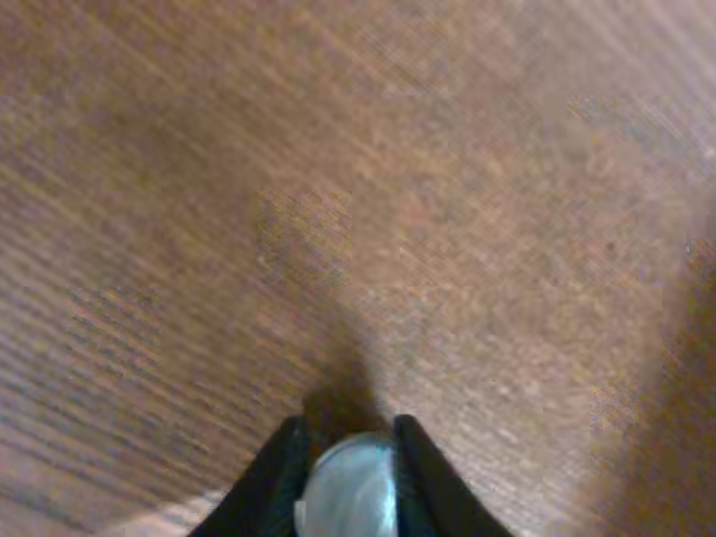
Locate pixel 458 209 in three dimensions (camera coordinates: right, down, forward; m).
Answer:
(0.023, -0.014, 0.113)

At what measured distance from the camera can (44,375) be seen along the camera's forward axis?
8.5 cm

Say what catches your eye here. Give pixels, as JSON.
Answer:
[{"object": "utensil", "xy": [349, 490]}]

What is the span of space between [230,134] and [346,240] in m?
0.032

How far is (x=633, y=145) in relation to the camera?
131 millimetres

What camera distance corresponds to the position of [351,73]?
0.105 metres

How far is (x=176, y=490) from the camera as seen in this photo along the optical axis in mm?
92

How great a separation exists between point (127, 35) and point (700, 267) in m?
0.156

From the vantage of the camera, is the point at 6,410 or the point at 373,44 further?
the point at 373,44

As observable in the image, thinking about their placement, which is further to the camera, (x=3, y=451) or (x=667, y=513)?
(x=667, y=513)

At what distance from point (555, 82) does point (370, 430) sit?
0.096 m

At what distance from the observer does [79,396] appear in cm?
8.7

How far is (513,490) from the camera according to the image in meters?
0.118

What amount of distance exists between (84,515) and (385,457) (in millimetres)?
56

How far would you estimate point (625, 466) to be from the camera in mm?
130

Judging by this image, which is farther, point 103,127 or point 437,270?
point 437,270

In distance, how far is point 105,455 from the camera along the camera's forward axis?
88mm

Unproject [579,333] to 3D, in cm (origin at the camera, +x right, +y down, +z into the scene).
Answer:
(5.7, 1.7, 12.4)
